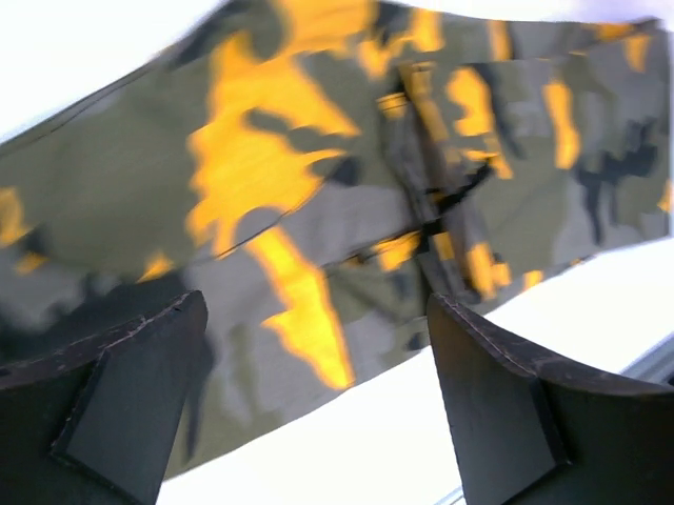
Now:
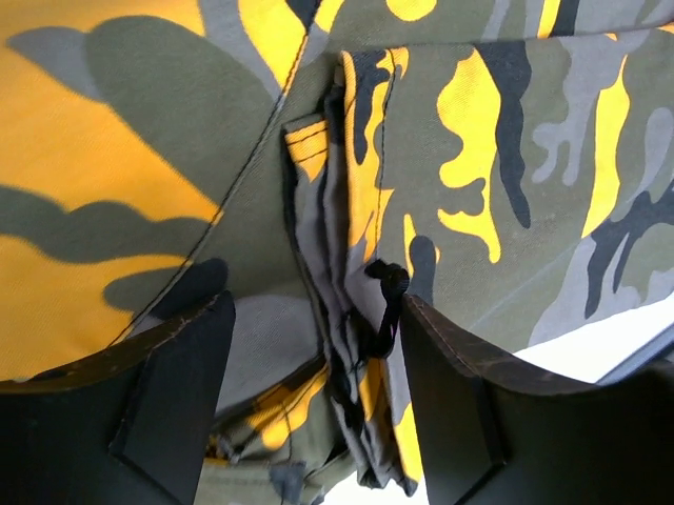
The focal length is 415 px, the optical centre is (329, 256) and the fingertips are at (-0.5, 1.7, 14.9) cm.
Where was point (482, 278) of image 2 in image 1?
[502, 187]
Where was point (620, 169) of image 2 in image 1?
[577, 127]
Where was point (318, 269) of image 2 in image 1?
[403, 171]
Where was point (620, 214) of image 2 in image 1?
[592, 165]
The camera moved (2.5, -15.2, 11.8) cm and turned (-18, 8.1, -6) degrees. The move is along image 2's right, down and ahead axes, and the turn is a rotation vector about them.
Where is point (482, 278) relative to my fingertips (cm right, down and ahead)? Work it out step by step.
Same point in image 1: (502, 187)
Lens distortion: small
Corrected for the turn = (502, 187) rotated by (18, -8.1, 6) degrees = (463, 66)
Shift in y = 66 - 278 = -212 px
Pixels from centre = 66 - 256 = -190 px
Depth = (focal length * move down - pixels from centre * move ahead) / shift = (415 * (-15.2) - (-190) * 11.8) / (-212) = (-6308 - (-2242)) / (-212) = -4066 / (-212) = 19.2 cm
Right of the camera = (x - centre x) * depth / focal length = (482 - 329) * 19.2 / 415 = 7.1 cm
Down from the camera = (y - centre y) * depth / focal length = (278 - 256) * 19.2 / 415 = 1.0 cm
Offset = (right, down, depth) - fingertips = (7.1, 1.0, 19.2) - (-0.5, 1.7, 14.9) = (7.6, -0.7, 4.3) cm
Between the fingers? no
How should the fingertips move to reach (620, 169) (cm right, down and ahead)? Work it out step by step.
Same point in image 1: (577, 127)
Lens distortion: small
Corrected for the turn = (577, 127) rotated by (18, -8.1, 6) degrees = (552, 9)
Shift in y = 9 - 169 = -160 px
Pixels from centre = 9 - 256 = -247 px
Depth = (focal length * move down - pixels from centre * move ahead) / shift = (415 * (-15.2) - (-247) * 11.8) / (-160) = (-6308 - (-2914.6)) / (-160) = -3393.4 / (-160) = 21.2 cm
Right of the camera ~ 15.1 cm
Down from the camera ~ -4.5 cm
Offset = (right, down, depth) - fingertips = (15.1, -4.5, 21.2) - (-0.5, 1.7, 14.9) = (15.6, -6.2, 6.3) cm
Between the fingers? no
